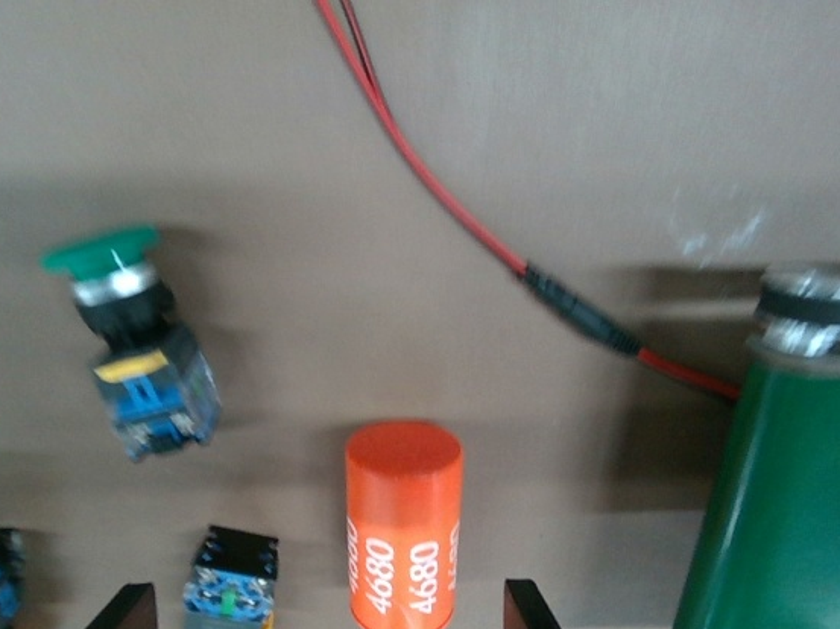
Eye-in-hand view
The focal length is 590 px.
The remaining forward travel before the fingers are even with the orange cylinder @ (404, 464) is 5.8 cm.
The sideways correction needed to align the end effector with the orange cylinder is 2.3 cm right.
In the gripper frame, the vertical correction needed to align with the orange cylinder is 2.3 cm up.
